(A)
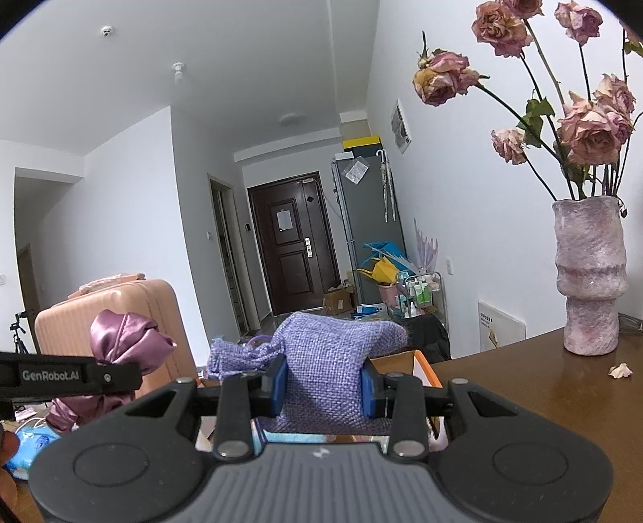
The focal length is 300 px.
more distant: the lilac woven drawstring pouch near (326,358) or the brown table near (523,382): brown table
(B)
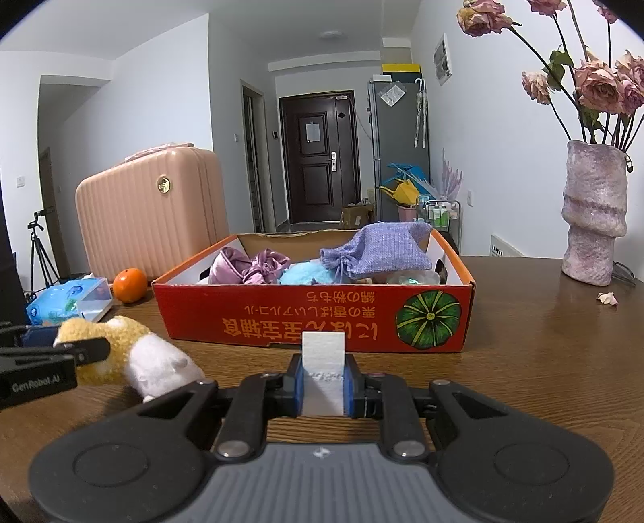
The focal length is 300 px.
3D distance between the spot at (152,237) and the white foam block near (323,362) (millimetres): 456
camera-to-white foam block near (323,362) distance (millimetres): 127
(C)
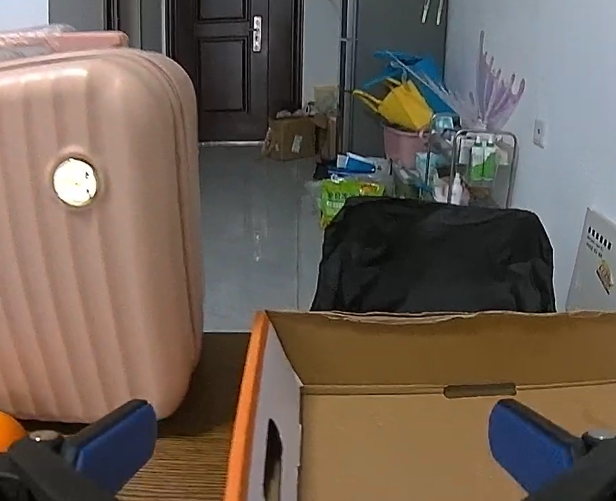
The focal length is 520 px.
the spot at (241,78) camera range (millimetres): 4393
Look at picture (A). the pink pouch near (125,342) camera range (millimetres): 178
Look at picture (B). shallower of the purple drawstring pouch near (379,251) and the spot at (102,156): purple drawstring pouch near (379,251)
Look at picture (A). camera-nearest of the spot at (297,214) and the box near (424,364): box near (424,364)
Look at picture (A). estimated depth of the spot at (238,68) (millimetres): 2047
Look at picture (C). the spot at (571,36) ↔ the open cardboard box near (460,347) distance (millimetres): 1430
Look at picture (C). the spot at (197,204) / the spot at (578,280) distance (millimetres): 1311
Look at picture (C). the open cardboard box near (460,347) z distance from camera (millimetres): 356
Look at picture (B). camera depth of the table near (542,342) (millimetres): 254
